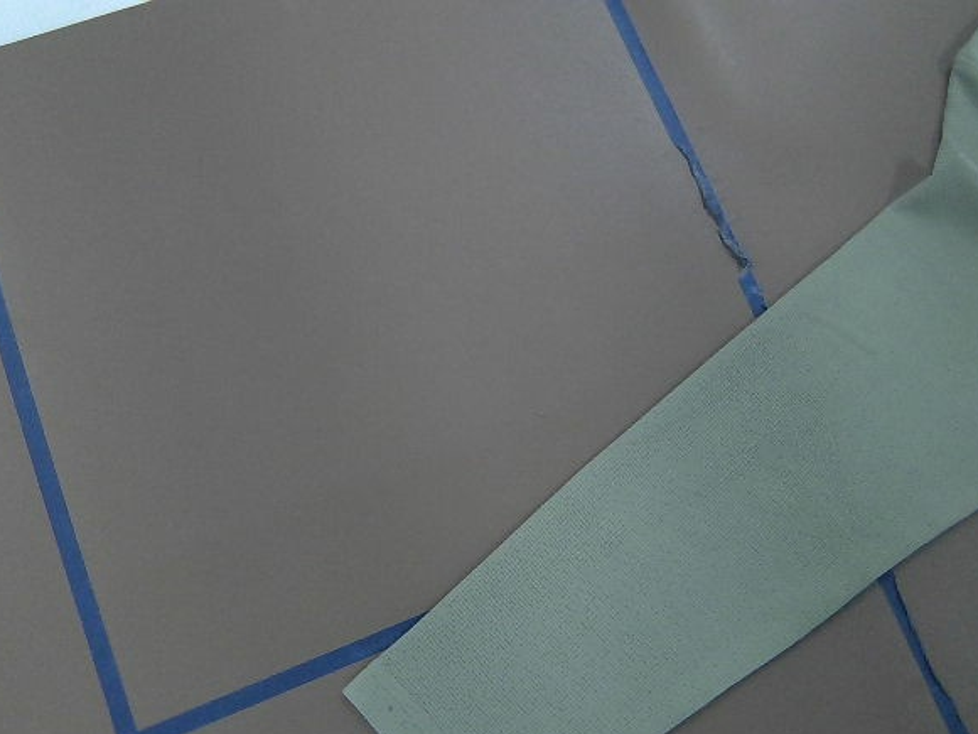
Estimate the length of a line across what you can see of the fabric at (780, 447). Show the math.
Physical size: about 15.2 cm
Edge pixels: (699, 369), (897, 559)
Size in pixels = sqrt((897 - 699)^2 + (559 - 369)^2) = 274 px
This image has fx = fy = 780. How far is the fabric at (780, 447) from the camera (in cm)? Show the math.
Distance from the camera = focal length * physical size / size in pixels = 780 * 15.2 / 274 = 43.3 cm
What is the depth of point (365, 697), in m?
0.404
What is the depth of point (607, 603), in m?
0.421
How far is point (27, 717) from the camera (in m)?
0.392
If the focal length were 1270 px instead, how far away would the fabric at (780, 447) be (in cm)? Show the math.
Distance from the camera = focal length * physical size / size in pixels = 1270 * 15.2 / 274 = 70.5 cm
